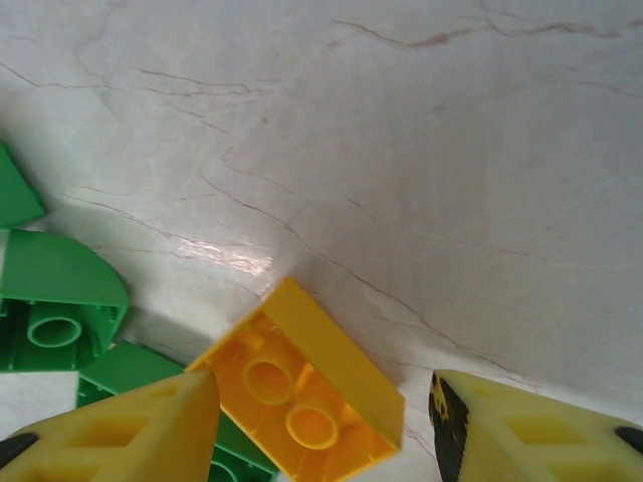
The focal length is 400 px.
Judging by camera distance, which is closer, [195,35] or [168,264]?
[195,35]

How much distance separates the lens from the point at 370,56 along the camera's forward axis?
0.090 m

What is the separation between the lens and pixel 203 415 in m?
0.083

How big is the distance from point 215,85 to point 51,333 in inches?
3.50

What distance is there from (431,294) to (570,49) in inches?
2.42

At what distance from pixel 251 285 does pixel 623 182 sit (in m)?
0.094

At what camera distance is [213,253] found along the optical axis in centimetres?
11.6

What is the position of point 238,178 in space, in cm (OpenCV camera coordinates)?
(-2.1, -1.7, 10.7)

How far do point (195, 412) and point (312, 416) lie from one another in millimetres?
39

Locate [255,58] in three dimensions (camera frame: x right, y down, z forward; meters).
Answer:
(-0.015, -0.045, 0.096)

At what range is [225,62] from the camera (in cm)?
9.8

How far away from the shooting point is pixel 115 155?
11.4 cm

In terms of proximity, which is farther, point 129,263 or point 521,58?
point 129,263

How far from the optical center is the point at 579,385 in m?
0.099

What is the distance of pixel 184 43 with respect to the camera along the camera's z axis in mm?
100

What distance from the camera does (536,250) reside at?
93 mm

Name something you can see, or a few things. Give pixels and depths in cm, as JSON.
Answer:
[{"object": "upturned yellow brick", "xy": [302, 397], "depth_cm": 10.5}]

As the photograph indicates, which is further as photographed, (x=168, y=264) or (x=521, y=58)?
(x=168, y=264)
